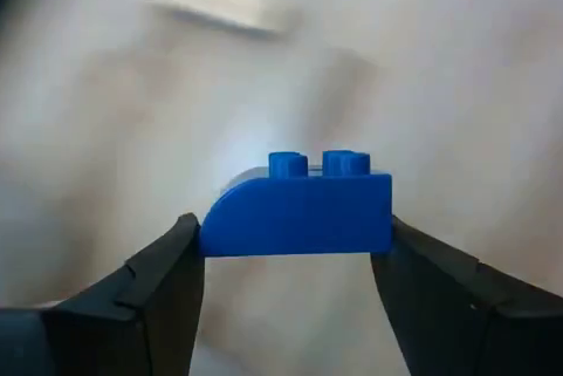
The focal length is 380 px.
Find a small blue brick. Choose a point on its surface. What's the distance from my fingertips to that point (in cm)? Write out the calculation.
Where the fingertips would meet: pixel (286, 234), depth ~ 11.0 cm
Small blue brick: pixel (288, 212), depth ~ 8.9 cm
Ahead = object depth - fingertip depth = 8.9 - 11.0 = -2.1 cm
Right of the fingertips ~ -0.1 cm
Down from the fingertips ~ -0.9 cm
Straight-line distance = sqrt(ahead**2 + right**2 + down**2) = sqrt((-2.1)**2 + (-0.1)**2 + (-0.9)**2) = 2.3 cm
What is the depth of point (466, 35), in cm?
20.5
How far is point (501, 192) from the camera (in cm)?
19.6
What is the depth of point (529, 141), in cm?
19.6
